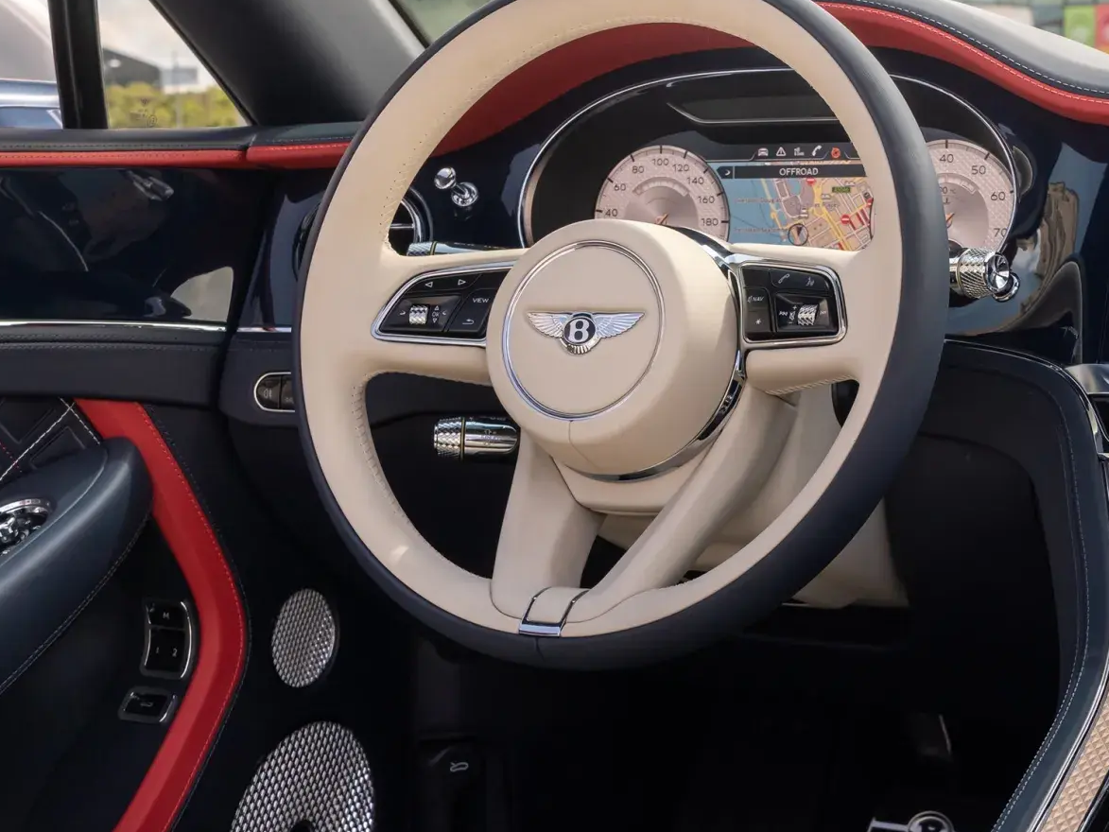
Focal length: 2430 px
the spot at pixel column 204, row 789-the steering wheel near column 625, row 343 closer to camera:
steering wheel near column 625, row 343
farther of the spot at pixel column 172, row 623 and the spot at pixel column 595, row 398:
spot at pixel column 172, row 623
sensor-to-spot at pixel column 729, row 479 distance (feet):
4.0
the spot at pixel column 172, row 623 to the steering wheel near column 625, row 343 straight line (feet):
1.5
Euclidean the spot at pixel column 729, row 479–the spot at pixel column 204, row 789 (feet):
1.5
